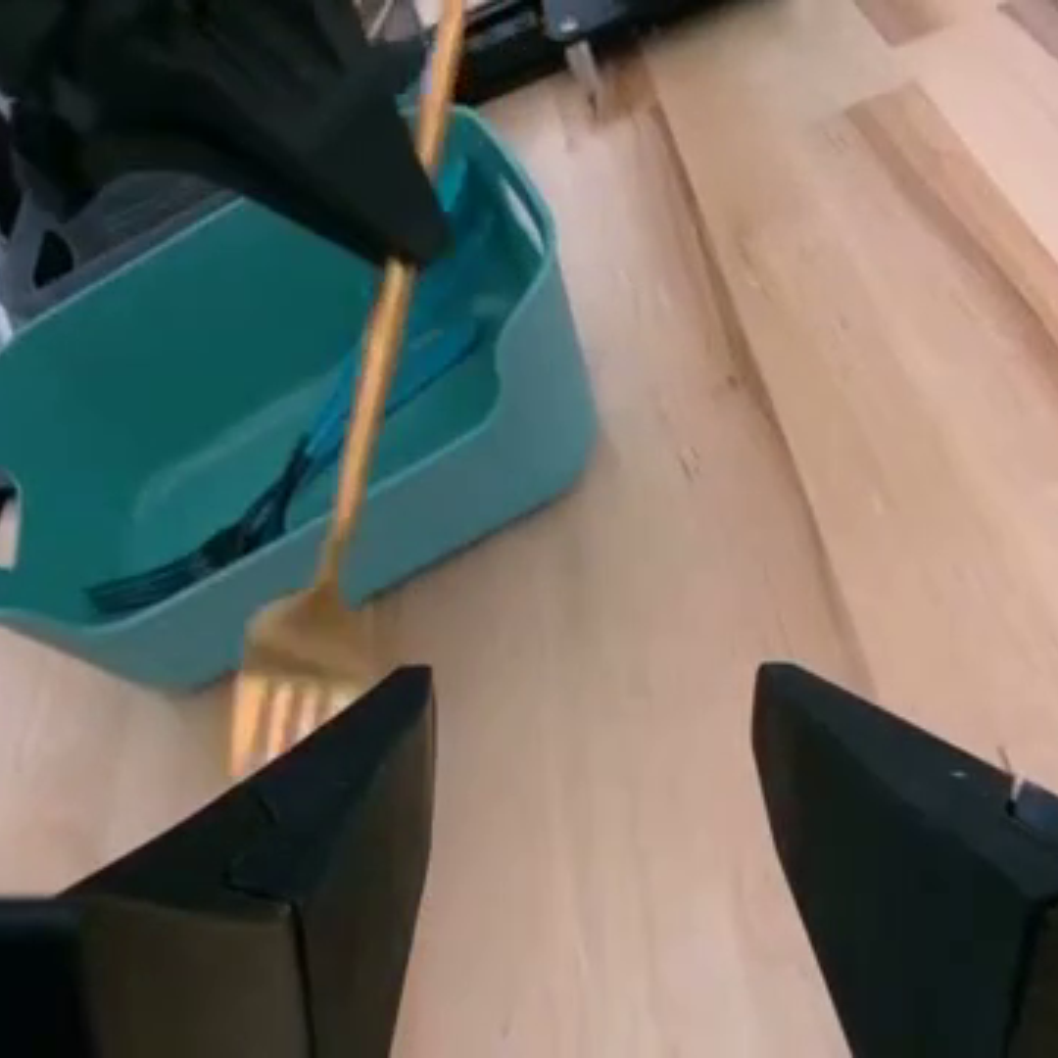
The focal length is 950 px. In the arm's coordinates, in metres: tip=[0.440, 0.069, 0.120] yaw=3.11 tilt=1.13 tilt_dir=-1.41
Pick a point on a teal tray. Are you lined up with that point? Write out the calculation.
Teal tray: pixel (145, 383)
Where the gripper would land if lowered vertically: (797, 1001)
Error right in the image ~ -0.194 m
Error up in the image ~ 0.226 m
Image right, in the arm's axes = (cos(yaw), sin(yaw)) = (cos(3.11), sin(3.11)) = (-1.000, 0.032)
Image up, in the arm's axes = (-sin(yaw), cos(yaw)) = (-0.032, -1.000)
Move = error right * image right + error up * image up = -0.194 * (-1.000, 0.032) + 0.226 * (-0.032, -1.000) = (0.187, -0.232) m
New position = tip + move = (0.440, 0.069) + (0.187, -0.232) = (0.627, -0.163) m
Distance to move = sqrt(0.187**2 + (-0.232)**2) = 0.298 m
Lined up (within 0.02 m)? 0.298 >= 0.02, so no
